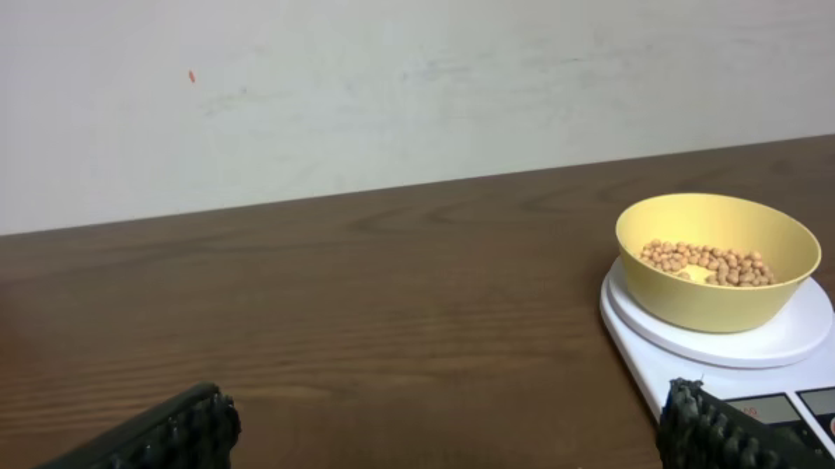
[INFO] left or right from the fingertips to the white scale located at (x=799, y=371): right
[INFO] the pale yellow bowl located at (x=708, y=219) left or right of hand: right
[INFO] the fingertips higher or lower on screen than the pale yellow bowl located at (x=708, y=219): lower
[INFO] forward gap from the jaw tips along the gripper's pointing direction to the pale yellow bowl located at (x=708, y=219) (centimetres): 24
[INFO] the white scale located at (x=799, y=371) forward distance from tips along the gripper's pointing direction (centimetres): 13
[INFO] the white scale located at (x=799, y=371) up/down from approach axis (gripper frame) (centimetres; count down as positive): 10
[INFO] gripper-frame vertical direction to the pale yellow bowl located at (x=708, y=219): down
